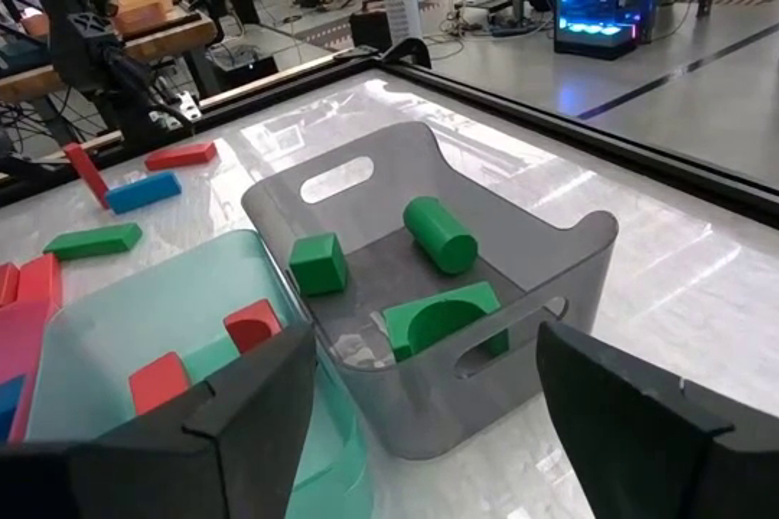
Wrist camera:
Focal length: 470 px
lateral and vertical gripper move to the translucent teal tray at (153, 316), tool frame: 15.7 cm left / 8.1 cm down
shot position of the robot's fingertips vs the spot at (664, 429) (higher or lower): higher
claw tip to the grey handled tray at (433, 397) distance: 9.0 cm
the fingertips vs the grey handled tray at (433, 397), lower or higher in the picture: higher
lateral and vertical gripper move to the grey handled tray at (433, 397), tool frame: 0.8 cm right / 6.4 cm down
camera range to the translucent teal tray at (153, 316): 29.1 cm
